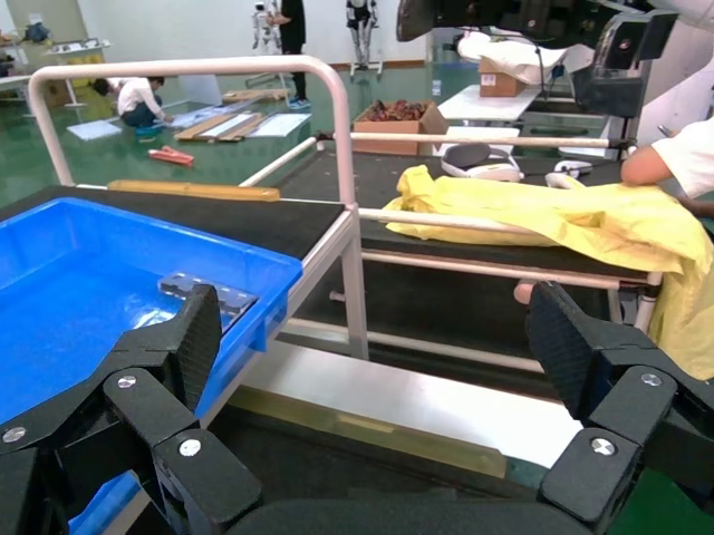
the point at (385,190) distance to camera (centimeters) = 148
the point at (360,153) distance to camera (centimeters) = 180
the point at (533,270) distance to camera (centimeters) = 111
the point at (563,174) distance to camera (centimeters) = 139
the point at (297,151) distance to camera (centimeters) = 171
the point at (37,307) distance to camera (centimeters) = 54
